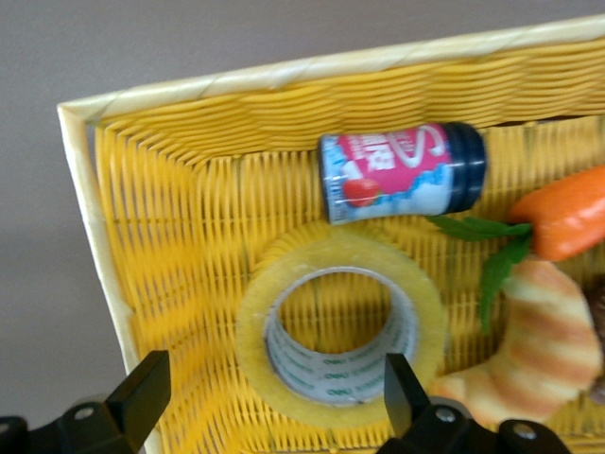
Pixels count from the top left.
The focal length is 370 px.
Planning a pinch grasp: is the pink-labelled can narrower than the 6.5 centimeters finger gap? Answer in JSON.
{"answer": true}
how far is the yellow basket near x=198, y=172 from the tape near x=324, y=390 in real life
In centimetres, please. Answer in JSON.
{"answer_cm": 14.8}
Along whichever side is longest, how long is the pink-labelled can? In centimetres, please. Answer in JSON.
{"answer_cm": 7.8}
